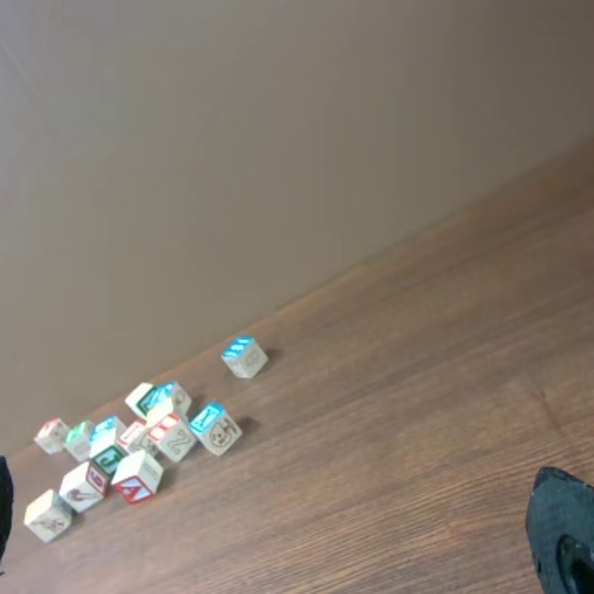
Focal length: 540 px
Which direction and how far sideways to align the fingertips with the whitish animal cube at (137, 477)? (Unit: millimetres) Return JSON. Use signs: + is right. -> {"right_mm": -117}
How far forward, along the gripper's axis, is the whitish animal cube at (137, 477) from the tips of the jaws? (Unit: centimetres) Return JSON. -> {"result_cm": 28.5}
